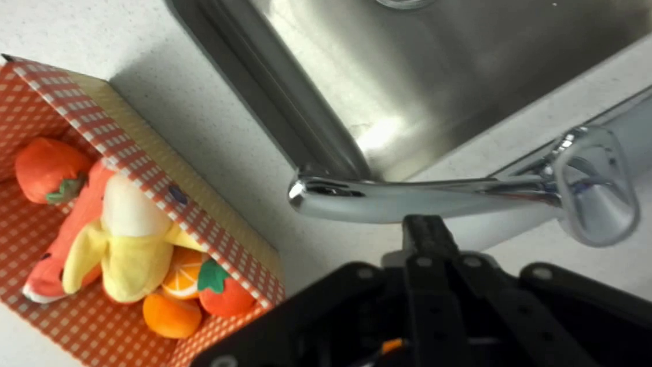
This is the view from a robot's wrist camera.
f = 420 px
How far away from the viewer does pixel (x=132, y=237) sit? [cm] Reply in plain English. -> It's about 32.9 cm away.
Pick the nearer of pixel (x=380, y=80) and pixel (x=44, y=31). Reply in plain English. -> Pixel (x=44, y=31) is nearer.
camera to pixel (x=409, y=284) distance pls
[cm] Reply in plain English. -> The camera is 11.3 cm from pixel (x=409, y=284).
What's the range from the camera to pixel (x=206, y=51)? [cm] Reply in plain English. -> 36.7 cm or so.
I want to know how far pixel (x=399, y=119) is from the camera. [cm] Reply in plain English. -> 51.2 cm, roughly.
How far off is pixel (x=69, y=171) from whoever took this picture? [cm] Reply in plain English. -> I'd estimate 36.5 cm.
